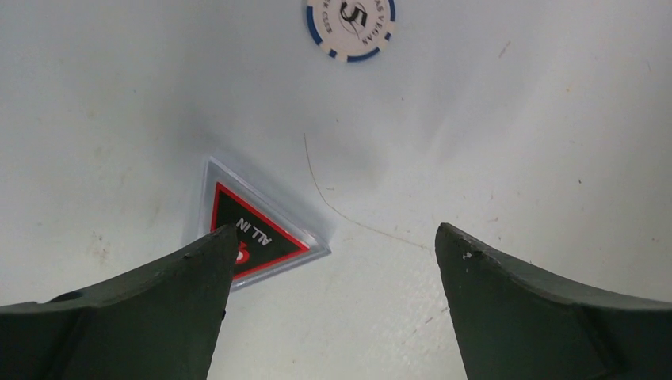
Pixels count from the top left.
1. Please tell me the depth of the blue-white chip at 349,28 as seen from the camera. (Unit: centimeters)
15 cm
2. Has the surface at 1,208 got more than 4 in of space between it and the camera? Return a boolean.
true
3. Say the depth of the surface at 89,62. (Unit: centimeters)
14 cm
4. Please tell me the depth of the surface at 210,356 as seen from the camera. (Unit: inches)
5 in
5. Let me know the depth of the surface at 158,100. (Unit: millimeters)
144 mm
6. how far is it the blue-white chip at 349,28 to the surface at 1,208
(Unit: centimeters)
17 cm
